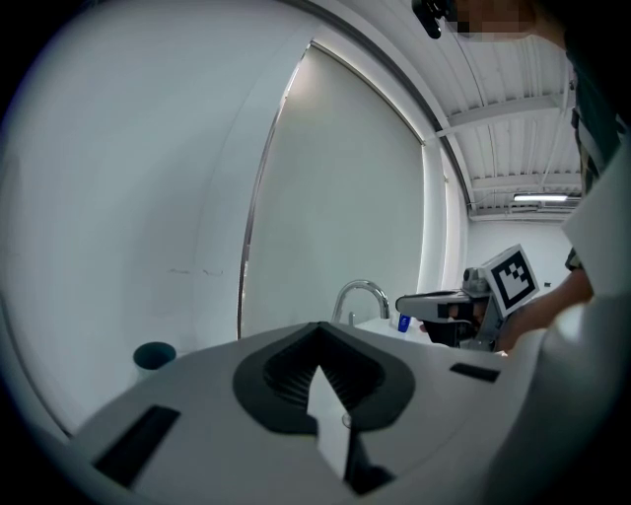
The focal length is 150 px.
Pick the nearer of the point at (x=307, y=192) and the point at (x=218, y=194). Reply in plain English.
Pretty sure it's the point at (x=218, y=194).
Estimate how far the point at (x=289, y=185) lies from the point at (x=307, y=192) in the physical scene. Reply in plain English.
Estimated: 76mm.
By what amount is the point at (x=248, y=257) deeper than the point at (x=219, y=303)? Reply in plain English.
Approximately 165mm.
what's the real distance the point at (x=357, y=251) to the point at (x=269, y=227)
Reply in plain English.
The distance is about 436mm.
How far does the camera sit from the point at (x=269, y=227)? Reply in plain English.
About 486mm.
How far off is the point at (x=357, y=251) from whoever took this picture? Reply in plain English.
720mm or so.
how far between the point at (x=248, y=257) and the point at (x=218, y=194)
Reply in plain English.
Approximately 226mm.
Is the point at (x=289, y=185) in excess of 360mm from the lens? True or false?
True
